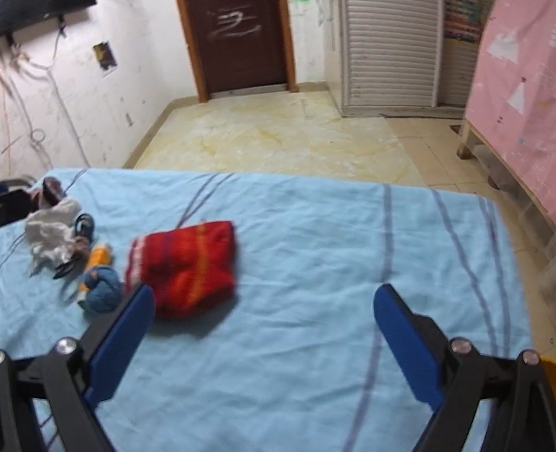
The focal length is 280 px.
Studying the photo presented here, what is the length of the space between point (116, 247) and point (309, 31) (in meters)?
2.42

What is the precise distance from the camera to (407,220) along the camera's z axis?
0.21 metres

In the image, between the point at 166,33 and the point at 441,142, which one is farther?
the point at 166,33

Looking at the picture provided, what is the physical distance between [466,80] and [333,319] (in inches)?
94.43

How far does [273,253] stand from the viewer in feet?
0.66

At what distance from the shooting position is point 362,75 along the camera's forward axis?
1.69m

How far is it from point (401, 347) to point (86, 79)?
177.4 cm

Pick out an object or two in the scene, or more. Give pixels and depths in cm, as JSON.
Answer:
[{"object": "wrinkled light-blue striped cloth", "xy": [305, 245], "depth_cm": 20.2}]

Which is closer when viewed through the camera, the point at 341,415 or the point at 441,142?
the point at 341,415

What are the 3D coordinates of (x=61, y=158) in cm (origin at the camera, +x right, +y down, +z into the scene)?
(-103.8, -31.4, 104.5)

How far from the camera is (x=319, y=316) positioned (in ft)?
0.54

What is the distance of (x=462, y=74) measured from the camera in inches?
63.70

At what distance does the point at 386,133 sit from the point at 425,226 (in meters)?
1.76

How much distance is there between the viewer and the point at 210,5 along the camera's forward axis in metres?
1.81

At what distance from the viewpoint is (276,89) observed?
2.38 metres

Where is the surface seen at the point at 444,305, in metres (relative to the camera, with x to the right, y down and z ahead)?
(0.106, 0.051, 0.154)

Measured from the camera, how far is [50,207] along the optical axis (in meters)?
0.21

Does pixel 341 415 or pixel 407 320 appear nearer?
pixel 407 320
